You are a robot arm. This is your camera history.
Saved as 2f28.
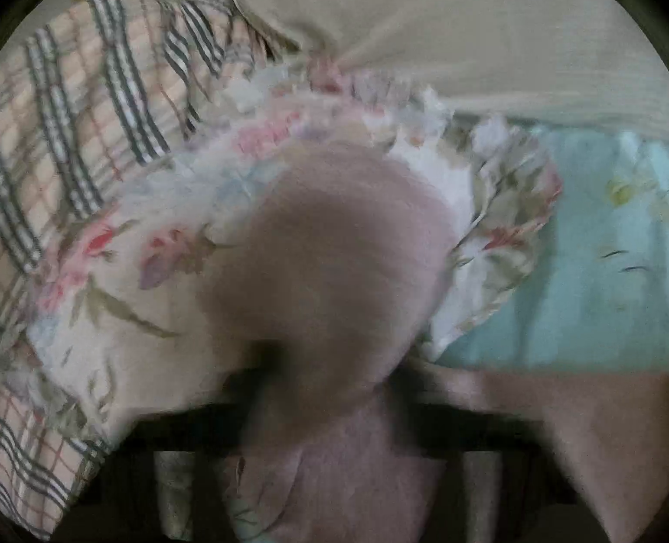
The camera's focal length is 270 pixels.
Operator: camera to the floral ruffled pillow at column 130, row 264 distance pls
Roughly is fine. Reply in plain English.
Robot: It's about 13 cm away.
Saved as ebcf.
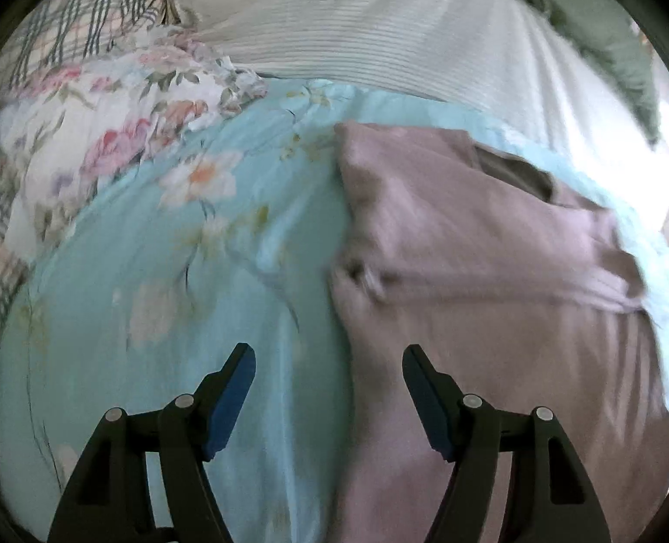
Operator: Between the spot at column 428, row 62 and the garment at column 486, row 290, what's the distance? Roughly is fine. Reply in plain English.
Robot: roughly 40 cm
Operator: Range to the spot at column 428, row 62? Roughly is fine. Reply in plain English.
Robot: 33 cm or so.
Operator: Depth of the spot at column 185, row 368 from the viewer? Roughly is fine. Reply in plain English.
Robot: 13 cm from the camera.
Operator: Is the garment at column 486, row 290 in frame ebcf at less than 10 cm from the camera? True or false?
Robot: false
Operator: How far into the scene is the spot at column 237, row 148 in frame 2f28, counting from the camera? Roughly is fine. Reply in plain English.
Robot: About 17 cm.
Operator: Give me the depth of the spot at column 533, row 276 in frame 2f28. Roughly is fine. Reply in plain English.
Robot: Depth: 12 cm.
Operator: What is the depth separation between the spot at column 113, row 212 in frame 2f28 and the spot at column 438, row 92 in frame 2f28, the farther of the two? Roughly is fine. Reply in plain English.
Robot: By about 4 cm.
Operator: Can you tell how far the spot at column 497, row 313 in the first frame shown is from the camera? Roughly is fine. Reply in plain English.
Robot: Its depth is about 13 cm.
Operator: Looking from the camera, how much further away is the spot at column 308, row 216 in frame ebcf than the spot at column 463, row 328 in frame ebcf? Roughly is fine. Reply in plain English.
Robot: Estimated 6 cm.
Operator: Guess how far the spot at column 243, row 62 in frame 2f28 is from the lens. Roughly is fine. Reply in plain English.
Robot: That's 24 cm.
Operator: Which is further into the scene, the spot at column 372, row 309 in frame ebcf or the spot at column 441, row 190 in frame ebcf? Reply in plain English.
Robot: Probably the spot at column 441, row 190 in frame ebcf.
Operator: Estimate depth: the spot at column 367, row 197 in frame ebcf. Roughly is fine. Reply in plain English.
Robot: Close to 21 cm.
